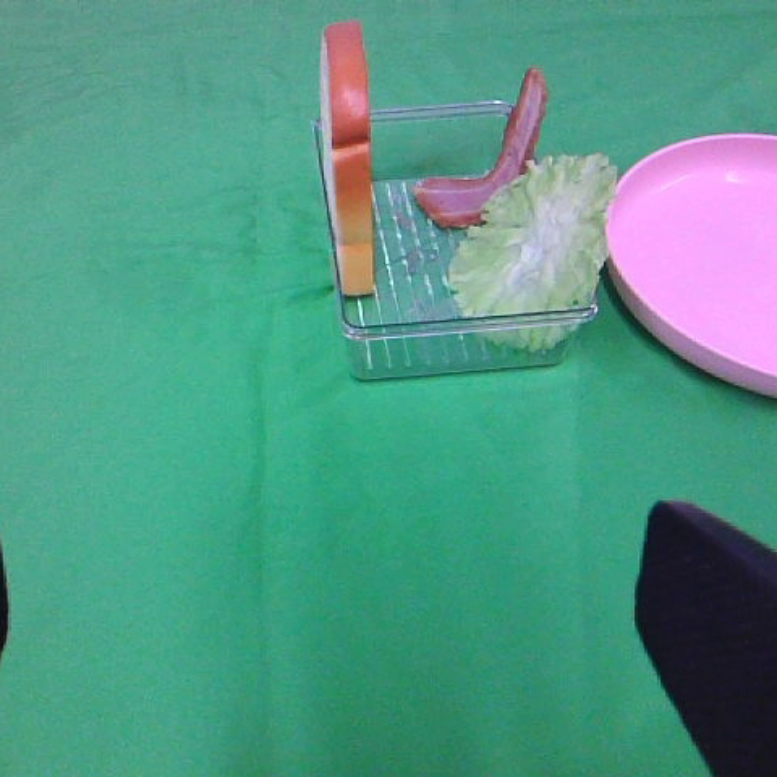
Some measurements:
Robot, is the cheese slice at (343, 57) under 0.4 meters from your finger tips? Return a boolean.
True

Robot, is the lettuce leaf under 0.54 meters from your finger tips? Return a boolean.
True

